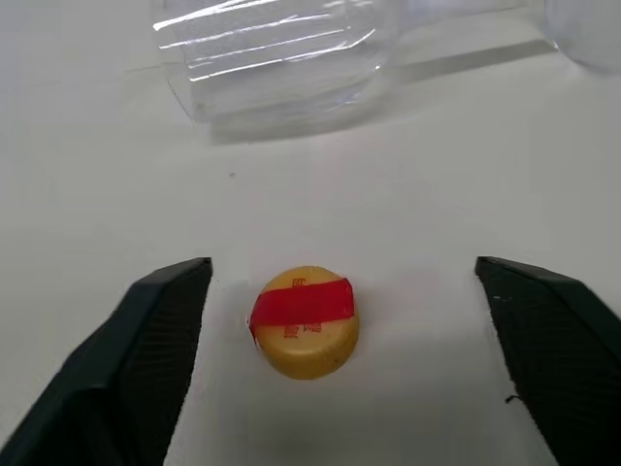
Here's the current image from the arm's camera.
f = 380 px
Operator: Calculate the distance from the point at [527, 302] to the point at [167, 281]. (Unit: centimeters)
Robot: About 7.3 cm.
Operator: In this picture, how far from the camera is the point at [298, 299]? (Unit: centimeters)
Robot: About 11.6 cm.
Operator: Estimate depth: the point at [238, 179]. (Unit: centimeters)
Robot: About 18.7 cm.
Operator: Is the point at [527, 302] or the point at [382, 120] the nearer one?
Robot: The point at [527, 302].
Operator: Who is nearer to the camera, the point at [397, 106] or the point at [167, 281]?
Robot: The point at [167, 281].
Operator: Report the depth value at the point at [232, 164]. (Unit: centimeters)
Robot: About 19.4 cm.
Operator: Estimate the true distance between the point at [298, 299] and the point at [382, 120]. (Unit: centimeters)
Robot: About 11.6 cm.
